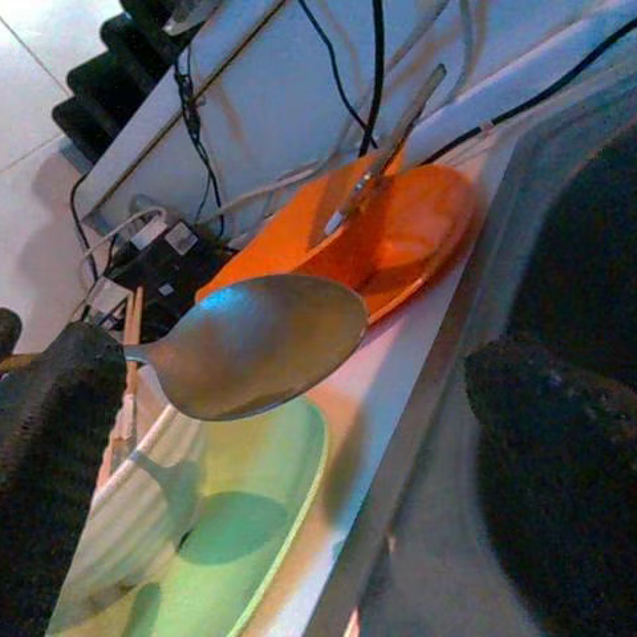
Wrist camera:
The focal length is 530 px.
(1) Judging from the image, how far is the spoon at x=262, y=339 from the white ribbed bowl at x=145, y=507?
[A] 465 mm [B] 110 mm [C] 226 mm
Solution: [B]
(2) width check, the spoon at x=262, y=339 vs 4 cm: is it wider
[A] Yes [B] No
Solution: [A]
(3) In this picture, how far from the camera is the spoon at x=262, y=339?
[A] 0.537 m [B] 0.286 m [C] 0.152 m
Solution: [C]
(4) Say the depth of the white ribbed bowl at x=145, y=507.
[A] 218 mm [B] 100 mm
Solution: [A]
